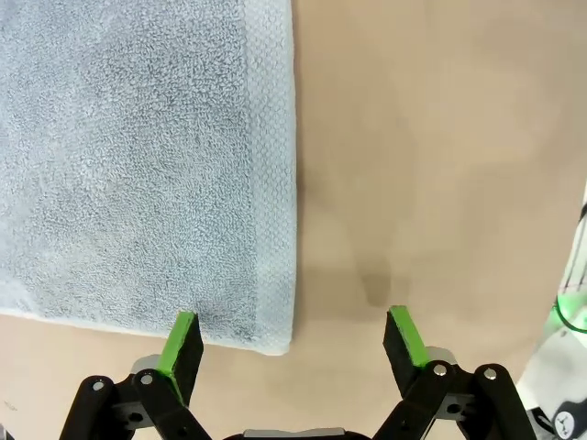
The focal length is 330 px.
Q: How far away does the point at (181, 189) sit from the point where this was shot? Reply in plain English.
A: I'd estimate 13 centimeters.
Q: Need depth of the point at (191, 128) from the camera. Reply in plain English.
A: Estimated at 12 centimeters.
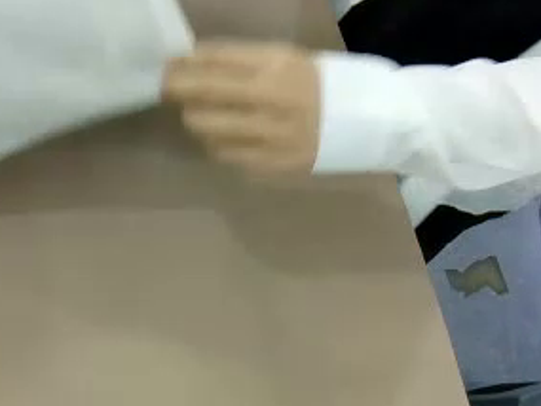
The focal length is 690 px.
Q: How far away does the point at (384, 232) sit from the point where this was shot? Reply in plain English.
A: I'd estimate 76 centimeters.
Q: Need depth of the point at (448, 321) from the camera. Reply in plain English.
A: Estimated at 182 centimeters.
